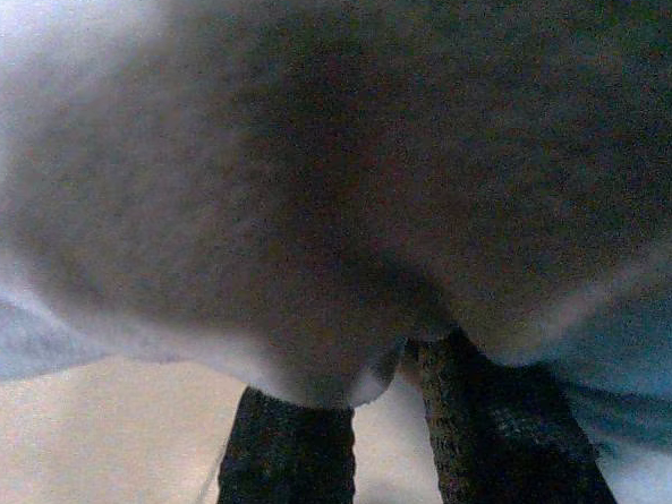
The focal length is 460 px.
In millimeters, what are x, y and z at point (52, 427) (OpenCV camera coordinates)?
(-245, 152, 402)

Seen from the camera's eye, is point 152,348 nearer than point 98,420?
Yes

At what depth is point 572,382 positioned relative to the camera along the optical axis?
2.69 inches

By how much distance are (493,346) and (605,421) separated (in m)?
0.04

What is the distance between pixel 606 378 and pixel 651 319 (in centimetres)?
1.3

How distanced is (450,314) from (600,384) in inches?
1.03

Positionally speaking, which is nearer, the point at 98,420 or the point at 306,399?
the point at 306,399

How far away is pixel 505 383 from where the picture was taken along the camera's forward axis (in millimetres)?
66

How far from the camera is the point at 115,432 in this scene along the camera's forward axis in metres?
0.39

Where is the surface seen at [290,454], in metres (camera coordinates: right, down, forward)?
(-0.006, 0.027, 0.061)

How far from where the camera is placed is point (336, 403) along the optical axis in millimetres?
62

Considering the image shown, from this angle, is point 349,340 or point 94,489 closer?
point 349,340

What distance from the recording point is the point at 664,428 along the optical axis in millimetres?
74

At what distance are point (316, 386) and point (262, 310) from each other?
1.3cm

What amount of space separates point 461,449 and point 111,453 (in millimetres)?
409

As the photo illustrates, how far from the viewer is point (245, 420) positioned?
66mm

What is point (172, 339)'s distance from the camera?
0.203ft

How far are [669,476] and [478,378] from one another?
0.195 ft

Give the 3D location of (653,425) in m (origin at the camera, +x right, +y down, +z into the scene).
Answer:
(0.052, 0.028, 0.074)

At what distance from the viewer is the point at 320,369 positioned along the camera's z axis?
0.06 metres

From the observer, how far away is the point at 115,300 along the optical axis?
62mm
